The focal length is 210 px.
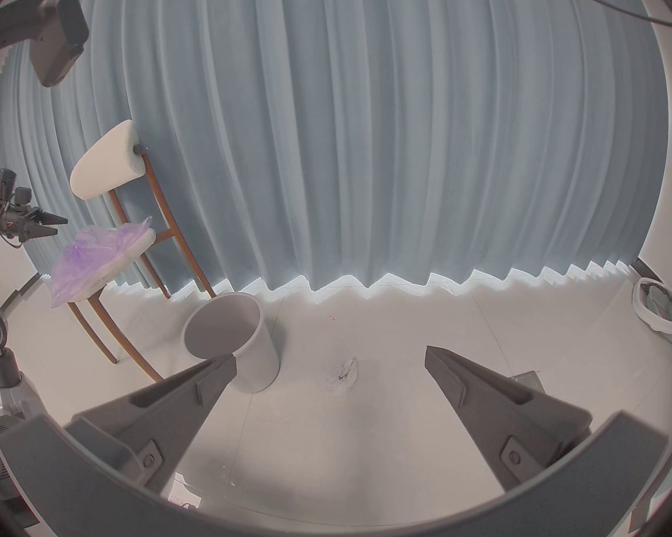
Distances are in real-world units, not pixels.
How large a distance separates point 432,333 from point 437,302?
0.519ft

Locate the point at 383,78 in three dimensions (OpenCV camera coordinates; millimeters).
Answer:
(128, -497, 416)

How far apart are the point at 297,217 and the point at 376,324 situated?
47.2 cm

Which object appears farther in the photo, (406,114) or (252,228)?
(252,228)

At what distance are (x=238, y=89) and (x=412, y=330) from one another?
0.958 m

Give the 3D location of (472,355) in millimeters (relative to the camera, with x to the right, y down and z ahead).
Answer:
(454, 295, 600)

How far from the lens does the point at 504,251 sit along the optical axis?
764 mm

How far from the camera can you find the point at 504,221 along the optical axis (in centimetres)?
67.6

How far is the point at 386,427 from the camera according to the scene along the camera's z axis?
0.459 metres

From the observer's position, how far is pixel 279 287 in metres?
0.883

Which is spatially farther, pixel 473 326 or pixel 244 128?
pixel 473 326

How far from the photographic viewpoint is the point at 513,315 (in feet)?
2.280

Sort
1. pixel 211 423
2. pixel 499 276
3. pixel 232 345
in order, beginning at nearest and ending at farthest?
pixel 211 423, pixel 232 345, pixel 499 276

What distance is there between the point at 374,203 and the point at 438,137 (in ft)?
0.950

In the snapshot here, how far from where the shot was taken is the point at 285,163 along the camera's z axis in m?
0.591

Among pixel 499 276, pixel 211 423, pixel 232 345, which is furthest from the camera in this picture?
pixel 499 276

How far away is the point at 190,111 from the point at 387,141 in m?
0.635

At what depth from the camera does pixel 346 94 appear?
44.5 cm

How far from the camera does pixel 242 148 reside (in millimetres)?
563

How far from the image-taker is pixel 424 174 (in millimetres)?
589

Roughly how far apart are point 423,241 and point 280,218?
21.37 inches

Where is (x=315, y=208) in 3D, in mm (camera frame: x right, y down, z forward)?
(-72, -210, 712)

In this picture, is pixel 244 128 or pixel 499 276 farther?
pixel 499 276
